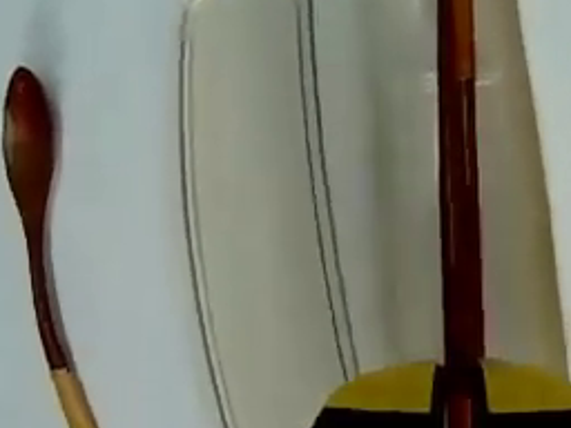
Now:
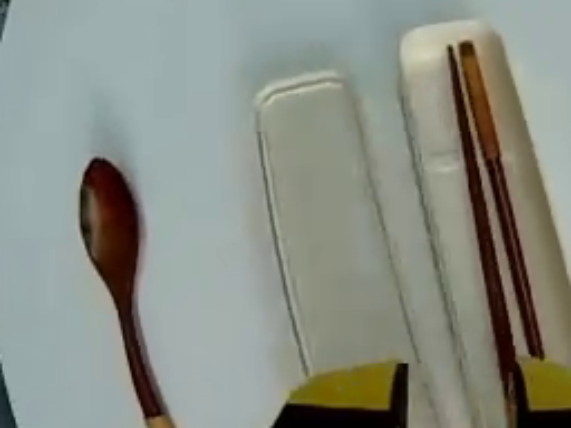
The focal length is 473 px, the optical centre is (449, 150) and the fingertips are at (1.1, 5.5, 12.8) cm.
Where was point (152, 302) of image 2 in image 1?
[61, 237]
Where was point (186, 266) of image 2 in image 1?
[95, 196]
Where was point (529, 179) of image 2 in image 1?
[518, 115]
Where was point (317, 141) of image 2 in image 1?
[250, 42]
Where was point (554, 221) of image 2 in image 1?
[544, 174]
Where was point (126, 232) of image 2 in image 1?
[41, 155]
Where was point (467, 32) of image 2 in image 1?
out of view
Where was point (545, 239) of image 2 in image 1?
[531, 193]
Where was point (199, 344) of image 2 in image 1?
[102, 291]
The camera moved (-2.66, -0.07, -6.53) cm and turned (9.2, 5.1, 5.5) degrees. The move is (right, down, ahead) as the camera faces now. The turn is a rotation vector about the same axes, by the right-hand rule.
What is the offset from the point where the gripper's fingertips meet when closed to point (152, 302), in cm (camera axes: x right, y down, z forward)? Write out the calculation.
Same point in image 1: (61, 237)
Lens distortion: too large to triangulate
Depth by eye ≈ 18.9 cm
Right of the camera ≈ -14.5 cm
Down from the camera ≈ 7.5 cm
From the fingertips = (right, down, depth) - fingertips = (-14.5, 7.5, 18.9) - (1.1, 5.5, 12.8) = (-15.6, 2.0, 6.1) cm
Between the fingers? no
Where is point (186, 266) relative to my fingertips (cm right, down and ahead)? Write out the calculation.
Same point in image 1: (95, 196)
Lens distortion: too large to triangulate
Depth by eye ≈ 19.8 cm
Right of the camera ≈ -12.7 cm
Down from the camera ≈ 5.6 cm
From the fingertips = (right, down, depth) - fingertips = (-12.7, 5.6, 19.8) - (1.1, 5.5, 12.8) = (-13.8, 0.1, 7.0) cm
Between the fingers? no
